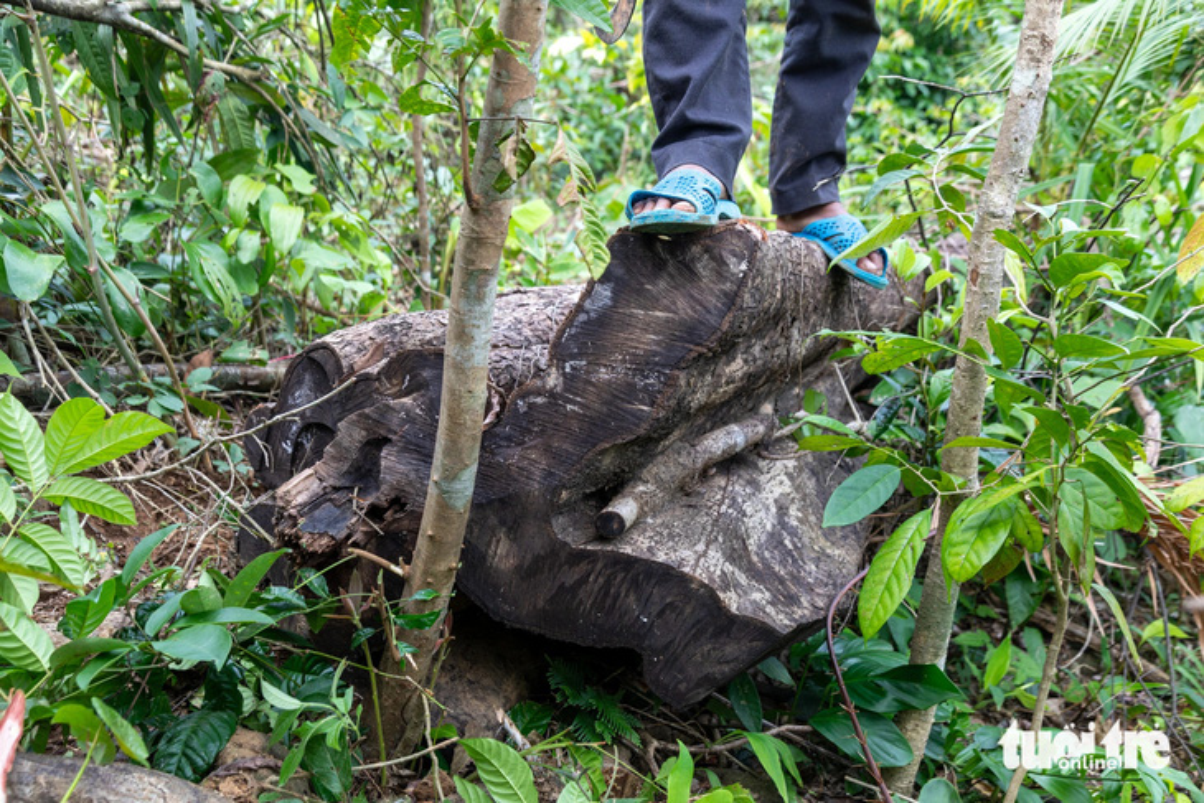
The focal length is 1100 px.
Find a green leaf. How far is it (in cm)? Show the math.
Pixel: (893, 572)
Opposite edges: (861, 633), (924, 510)
Span in the image = √((924 - 861)² + (633 - 510)²) = 138 px
Physical span ≈ 22.6 cm
Distance from the camera = focal length · physical span / span in the image = 1100 · 22.6 / 138 = 180.1 cm
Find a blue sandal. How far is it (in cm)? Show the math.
Pixel: (688, 193)
Opposite edges: (627, 211), (738, 206)
Span in the image = √((738 - 627)² + (211 - 206)²) = 111 px
Physical span ≈ 19.8 cm
Distance from the camera = focal length · physical span / span in the image = 1100 · 19.8 / 111 = 196.2 cm
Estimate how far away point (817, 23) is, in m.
2.532
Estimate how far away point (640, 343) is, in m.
1.932
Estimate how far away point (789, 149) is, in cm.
258.5
